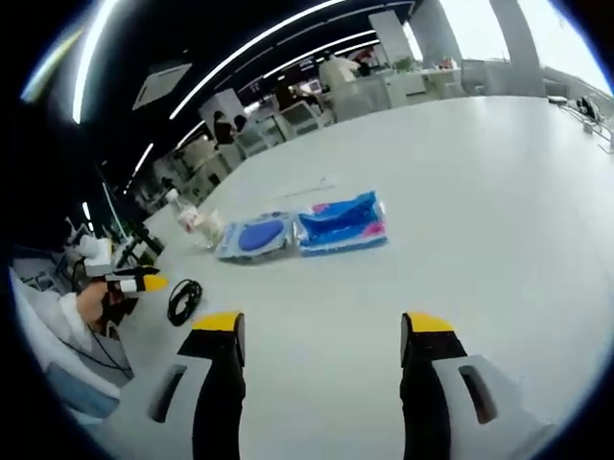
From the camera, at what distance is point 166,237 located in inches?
68.60

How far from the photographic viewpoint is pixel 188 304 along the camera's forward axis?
0.306m

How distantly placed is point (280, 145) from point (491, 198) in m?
1.028

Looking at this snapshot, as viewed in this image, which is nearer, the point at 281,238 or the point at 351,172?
the point at 281,238

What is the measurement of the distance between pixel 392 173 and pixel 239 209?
43.6cm

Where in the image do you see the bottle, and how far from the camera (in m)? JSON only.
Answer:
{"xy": [185, 213], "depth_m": 0.413}

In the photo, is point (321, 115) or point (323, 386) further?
point (321, 115)

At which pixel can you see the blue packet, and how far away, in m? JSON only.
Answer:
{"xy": [342, 223], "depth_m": 0.305}

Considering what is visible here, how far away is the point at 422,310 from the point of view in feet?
0.559

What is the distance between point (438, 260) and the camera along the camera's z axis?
201 millimetres

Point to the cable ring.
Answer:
(183, 300)

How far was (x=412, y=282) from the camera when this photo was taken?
19.9 centimetres

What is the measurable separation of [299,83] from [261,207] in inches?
125.07

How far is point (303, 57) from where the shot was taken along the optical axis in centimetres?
431.6

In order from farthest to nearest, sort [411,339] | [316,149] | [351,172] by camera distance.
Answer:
[316,149], [351,172], [411,339]

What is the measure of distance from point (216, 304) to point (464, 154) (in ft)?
1.811

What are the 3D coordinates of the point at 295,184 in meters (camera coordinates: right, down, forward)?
(-0.060, -0.104, 0.526)

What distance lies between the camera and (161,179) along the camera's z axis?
4.043 m

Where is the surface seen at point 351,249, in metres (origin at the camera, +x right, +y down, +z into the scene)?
(0.046, 0.035, 0.276)

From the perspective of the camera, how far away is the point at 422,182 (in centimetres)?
31.4
